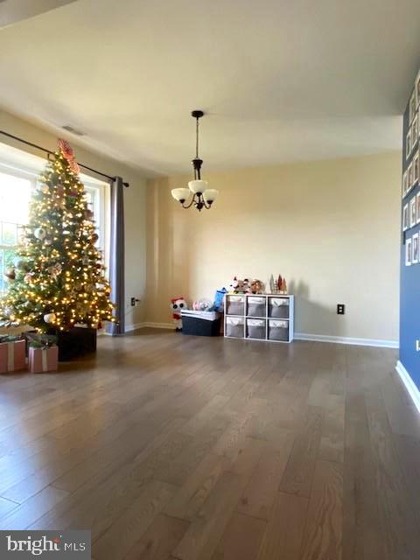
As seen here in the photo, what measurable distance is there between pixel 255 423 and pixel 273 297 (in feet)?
9.04

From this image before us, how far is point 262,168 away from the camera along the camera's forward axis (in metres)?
5.19

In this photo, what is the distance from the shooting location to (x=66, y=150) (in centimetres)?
384

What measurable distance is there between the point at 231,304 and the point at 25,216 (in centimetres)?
295

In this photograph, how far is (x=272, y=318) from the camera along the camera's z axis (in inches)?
188

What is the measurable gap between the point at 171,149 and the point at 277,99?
5.69ft

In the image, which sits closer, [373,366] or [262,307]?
[373,366]

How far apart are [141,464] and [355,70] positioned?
10.4ft

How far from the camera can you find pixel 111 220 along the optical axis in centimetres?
502

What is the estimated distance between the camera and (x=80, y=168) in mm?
4484

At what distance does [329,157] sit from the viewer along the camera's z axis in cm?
470

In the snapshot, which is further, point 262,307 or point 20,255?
point 262,307

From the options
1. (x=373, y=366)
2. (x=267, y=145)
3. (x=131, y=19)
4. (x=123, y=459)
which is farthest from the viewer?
(x=267, y=145)

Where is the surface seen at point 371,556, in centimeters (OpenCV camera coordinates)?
(56, 95, 117)

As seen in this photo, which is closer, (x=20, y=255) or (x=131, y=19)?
(x=131, y=19)

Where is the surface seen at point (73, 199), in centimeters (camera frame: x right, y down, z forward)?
(-153, -91, 382)

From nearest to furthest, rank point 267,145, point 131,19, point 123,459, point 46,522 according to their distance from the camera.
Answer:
point 46,522
point 123,459
point 131,19
point 267,145

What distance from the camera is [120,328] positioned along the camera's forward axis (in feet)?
16.7

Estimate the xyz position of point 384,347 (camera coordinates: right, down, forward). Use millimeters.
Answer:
(2267, 881, 4418)

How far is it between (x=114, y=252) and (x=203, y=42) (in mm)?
3205

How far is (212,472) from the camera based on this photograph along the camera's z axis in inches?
65.2

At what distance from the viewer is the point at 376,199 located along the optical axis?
457cm

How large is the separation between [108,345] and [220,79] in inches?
131
